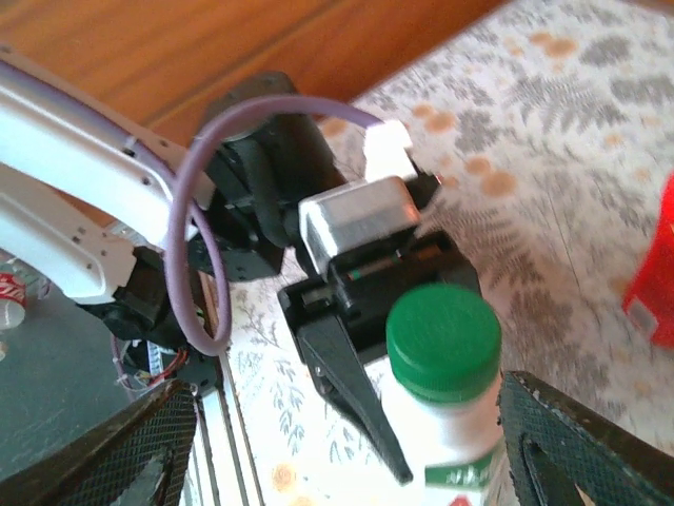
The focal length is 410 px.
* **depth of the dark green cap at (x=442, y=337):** 5.4 inches.
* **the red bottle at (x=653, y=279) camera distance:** 11.5 inches.
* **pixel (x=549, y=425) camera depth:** 2.9 inches.
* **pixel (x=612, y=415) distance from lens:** 12.8 inches.
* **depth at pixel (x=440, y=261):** 8.5 inches.
